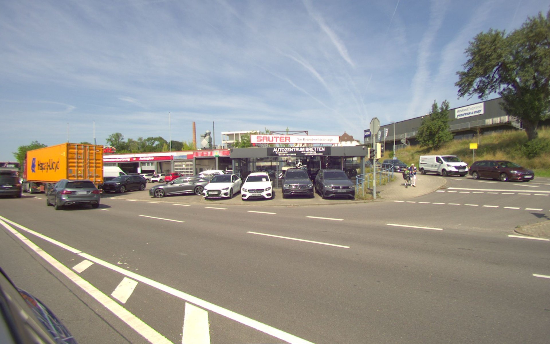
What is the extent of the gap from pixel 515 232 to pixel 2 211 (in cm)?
2000

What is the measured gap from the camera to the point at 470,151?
128ft

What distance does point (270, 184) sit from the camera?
17.5 meters

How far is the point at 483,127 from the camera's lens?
51208 mm

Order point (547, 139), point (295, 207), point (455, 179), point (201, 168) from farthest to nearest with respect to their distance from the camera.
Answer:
point (201, 168) → point (547, 139) → point (455, 179) → point (295, 207)

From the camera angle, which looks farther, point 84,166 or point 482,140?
point 482,140

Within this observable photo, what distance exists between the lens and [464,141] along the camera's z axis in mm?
46348

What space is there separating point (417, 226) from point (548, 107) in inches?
1256

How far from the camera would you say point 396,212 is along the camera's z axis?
11.8 m

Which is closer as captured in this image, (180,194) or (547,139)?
(180,194)

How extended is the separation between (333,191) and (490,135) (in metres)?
41.2

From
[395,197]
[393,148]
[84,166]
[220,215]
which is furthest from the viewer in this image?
[393,148]

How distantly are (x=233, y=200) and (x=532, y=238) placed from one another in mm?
14006

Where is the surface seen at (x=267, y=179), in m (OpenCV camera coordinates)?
(-0.19, 0.49, 18.29)

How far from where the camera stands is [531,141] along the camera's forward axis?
1192 inches

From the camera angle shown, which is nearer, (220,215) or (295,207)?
(220,215)

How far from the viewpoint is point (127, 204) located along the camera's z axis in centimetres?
1769

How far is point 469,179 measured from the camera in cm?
2351

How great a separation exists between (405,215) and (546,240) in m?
4.42

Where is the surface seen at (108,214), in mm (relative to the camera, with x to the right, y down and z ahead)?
(-7003, 1821, 12348)

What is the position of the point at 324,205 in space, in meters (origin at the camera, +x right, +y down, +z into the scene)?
(2.81, 1.76, 15.06)

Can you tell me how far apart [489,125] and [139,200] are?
5664 centimetres

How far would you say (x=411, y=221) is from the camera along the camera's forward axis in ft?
32.5
